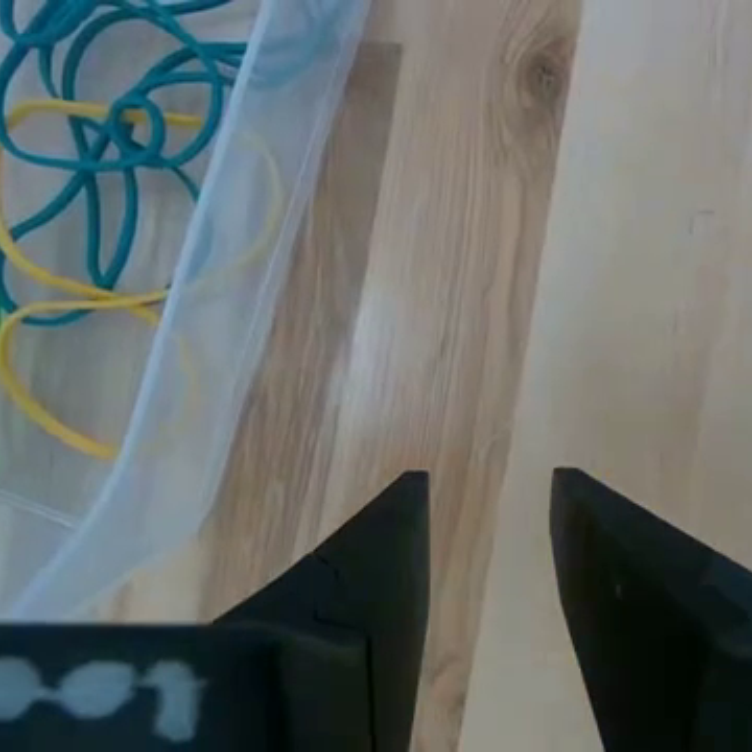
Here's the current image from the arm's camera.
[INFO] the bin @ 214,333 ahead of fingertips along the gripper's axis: 76 mm
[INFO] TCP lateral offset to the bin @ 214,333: Left 69 mm
